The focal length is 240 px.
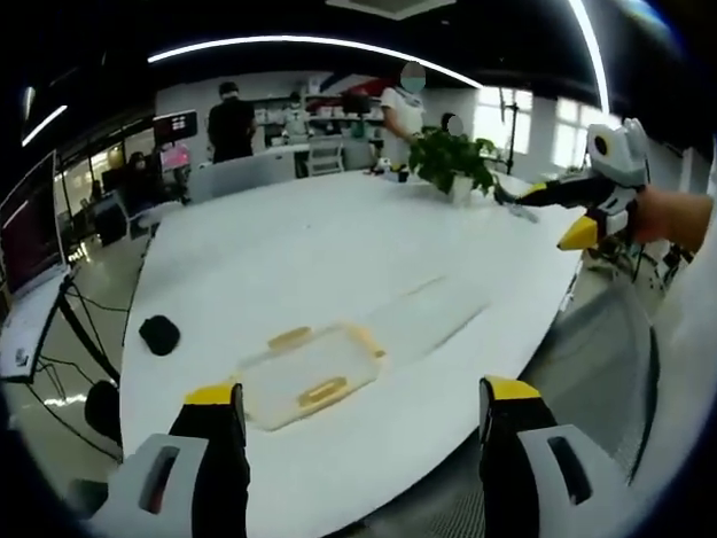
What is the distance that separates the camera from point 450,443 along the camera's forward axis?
202mm

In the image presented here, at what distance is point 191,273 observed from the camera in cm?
46.2

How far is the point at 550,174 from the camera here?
11.139 ft

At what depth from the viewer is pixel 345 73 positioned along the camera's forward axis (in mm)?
4081

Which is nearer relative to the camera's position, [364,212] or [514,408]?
[514,408]

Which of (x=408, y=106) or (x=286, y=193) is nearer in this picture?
(x=286, y=193)

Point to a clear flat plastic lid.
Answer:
(430, 316)

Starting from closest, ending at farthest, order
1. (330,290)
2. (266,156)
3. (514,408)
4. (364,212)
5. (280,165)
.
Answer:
(514,408) < (330,290) < (364,212) < (266,156) < (280,165)

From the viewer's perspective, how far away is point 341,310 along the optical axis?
38.3 cm

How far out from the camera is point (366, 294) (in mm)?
416

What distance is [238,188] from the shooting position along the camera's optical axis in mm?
1013

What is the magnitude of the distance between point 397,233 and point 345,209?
0.732ft

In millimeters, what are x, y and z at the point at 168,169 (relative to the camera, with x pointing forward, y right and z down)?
(1933, -2141, -1126)

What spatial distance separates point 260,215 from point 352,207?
0.303m

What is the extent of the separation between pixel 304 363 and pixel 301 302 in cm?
12.4

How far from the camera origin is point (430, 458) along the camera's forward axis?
7.47 inches

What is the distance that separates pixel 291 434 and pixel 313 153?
3.089 meters

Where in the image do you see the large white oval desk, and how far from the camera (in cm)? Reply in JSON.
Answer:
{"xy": [321, 242], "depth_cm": 57.0}

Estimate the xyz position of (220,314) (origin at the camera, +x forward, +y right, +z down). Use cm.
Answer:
(36.3, -23.5, 7.7)
